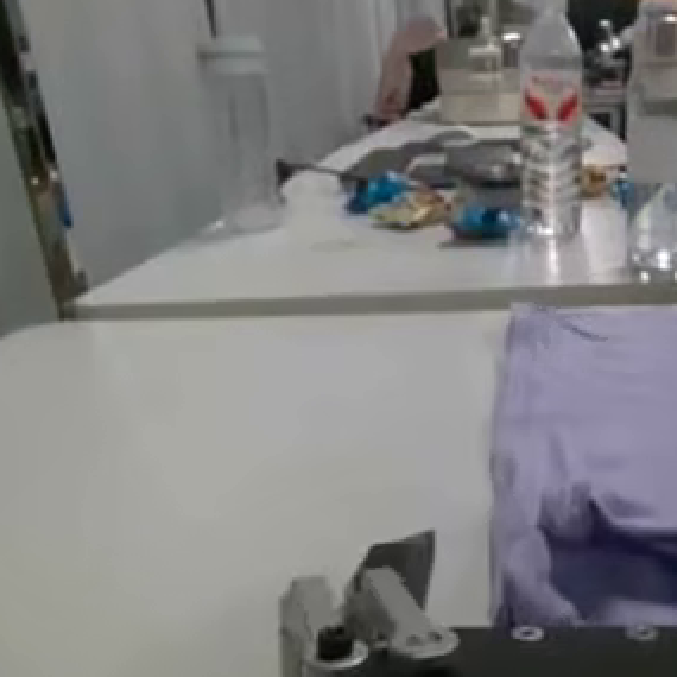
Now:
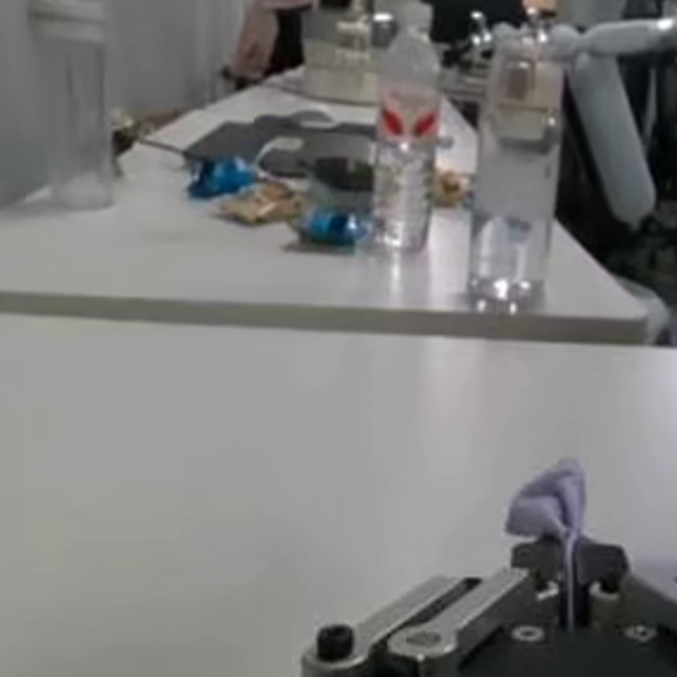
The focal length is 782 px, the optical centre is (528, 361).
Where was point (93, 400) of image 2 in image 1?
[276, 384]
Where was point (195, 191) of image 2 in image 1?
[353, 207]
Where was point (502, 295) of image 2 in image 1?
[664, 265]
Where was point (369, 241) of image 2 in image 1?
[522, 231]
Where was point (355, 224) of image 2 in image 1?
[507, 216]
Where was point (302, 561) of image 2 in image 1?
[491, 517]
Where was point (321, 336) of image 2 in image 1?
[486, 315]
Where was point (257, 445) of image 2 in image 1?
[434, 414]
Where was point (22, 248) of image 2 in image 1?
[205, 267]
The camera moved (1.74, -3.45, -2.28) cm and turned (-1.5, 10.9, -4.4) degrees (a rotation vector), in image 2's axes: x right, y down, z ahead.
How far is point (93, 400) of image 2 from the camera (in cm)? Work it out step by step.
Same point in image 1: (276, 384)
Lens distortion: small
Without the rotation = (276, 384) rotated by (1.5, -10.9, 4.4) degrees = (99, 337)
Shift in y = 337 - 400 = -63 px
Pixels from centre = 337 - 361 = -24 px
Depth = (focal length * move down - pixels from centre * move ahead) / shift = (782 * (-3.45) - (-24) * (-2.28)) / (-63) = (-2697.9 - 54.72) / (-63) = -2752.62 / (-63) = 43.7 cm
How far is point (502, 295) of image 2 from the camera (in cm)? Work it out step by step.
Same point in image 1: (664, 265)
Lens distortion: small
Without the rotation = (664, 265) rotated by (1.5, -10.9, 4.4) degrees = (522, 251)
Shift in y = 251 - 295 = -44 px
Pixels from centre = 251 - 361 = -110 px
Depth = (focal length * move down - pixels from centre * move ahead) / shift = (782 * (-3.45) - (-110) * (-2.28)) / (-44) = (-2697.9 - 250.8) / (-44) = -2948.7 / (-44) = 67.0 cm
